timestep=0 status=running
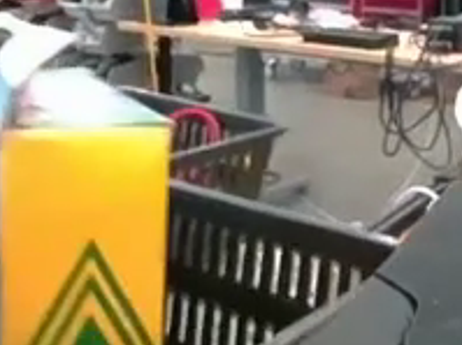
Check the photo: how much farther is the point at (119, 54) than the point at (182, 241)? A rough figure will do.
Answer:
2.7 metres
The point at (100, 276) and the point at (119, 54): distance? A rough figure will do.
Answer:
2.9 metres
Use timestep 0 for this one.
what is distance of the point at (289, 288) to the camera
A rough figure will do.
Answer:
0.2 metres
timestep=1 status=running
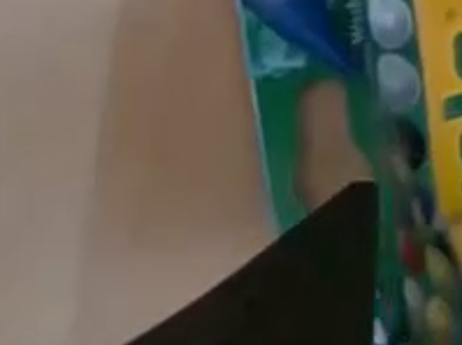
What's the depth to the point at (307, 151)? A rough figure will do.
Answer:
0.1 metres
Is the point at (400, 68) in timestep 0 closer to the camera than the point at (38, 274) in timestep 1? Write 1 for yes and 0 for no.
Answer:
0
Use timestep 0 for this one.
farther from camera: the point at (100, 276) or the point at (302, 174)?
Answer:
the point at (302, 174)
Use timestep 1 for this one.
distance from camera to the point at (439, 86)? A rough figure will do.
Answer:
0.1 metres
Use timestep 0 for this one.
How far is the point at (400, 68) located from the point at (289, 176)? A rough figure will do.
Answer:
1.3 metres
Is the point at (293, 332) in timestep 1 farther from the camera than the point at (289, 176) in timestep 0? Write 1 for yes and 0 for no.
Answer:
0
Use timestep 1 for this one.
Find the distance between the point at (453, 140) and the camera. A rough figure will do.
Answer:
0.1 metres
